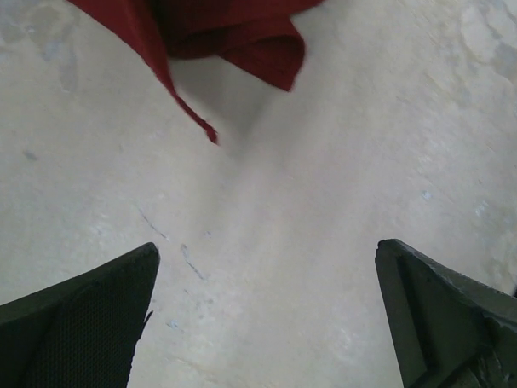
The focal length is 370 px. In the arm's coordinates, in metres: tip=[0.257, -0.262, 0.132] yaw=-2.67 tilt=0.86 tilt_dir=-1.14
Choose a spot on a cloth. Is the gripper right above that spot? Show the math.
Cloth: pixel (179, 17)
Where the gripper would land: (272, 225)
Error right in the picture ≈ -0.066 m
Error up in the picture ≈ 0.146 m
Picture right, in the arm's axes = (cos(yaw), sin(yaw)) = (cos(-2.67), sin(-2.67)) = (-0.891, -0.454)
Picture up, in the arm's axes = (-sin(yaw), cos(yaw)) = (0.454, -0.891)
Move = error right × picture right + error up × picture up = -0.066 × (-0.891, -0.454) + 0.146 × (0.454, -0.891) = (0.125, -0.100) m
Goal = tip + move = (0.257, -0.262) + (0.125, -0.100) = (0.382, -0.362) m
Distance to move = √(0.125² + (-0.100)²) = 0.160 m
Lined up (within 0.02 m)? 0.160 ≥ 0.02, so no
